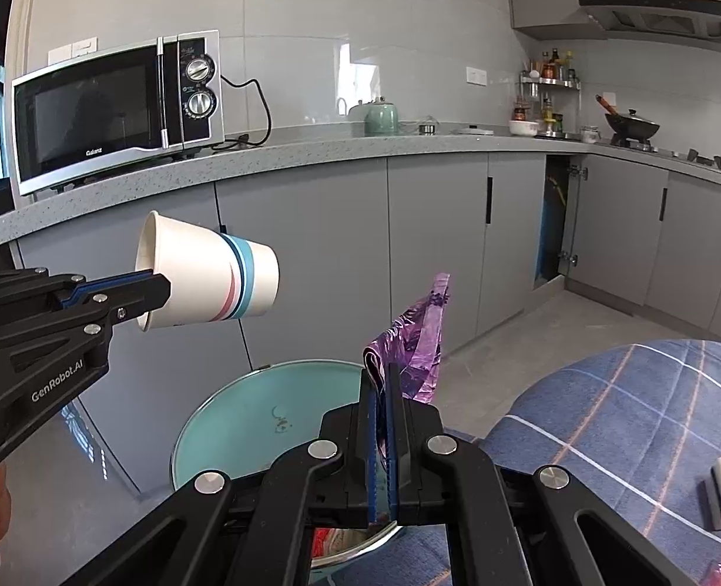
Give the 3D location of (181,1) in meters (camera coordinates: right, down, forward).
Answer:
(-0.595, -0.940, 0.782)

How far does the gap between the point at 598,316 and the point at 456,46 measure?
1.509m

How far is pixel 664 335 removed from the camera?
1.242 meters

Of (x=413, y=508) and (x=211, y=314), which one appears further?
(x=211, y=314)

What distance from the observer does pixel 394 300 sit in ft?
3.162

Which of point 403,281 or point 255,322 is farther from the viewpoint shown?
point 403,281

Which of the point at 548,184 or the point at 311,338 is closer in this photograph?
the point at 311,338

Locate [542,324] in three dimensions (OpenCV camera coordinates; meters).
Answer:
(0.807, 0.142, 1.466)

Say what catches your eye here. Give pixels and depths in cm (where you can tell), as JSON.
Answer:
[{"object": "purple wrapper", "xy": [419, 348]}, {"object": "table", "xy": [643, 418], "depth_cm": 22.2}, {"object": "floor", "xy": [584, 330], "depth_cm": 139.0}, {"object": "teal bin", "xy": [261, 418], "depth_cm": 36.3}]

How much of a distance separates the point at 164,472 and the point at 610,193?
1993mm

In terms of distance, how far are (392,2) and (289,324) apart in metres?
1.414

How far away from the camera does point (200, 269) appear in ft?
0.627

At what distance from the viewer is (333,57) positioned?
1.178m

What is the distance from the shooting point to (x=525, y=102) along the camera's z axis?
179.7 centimetres

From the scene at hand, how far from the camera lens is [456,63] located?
4.926ft

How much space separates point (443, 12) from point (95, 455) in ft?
7.585

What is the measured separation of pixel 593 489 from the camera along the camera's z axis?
0.180 m

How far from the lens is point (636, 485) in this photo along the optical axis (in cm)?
17.1
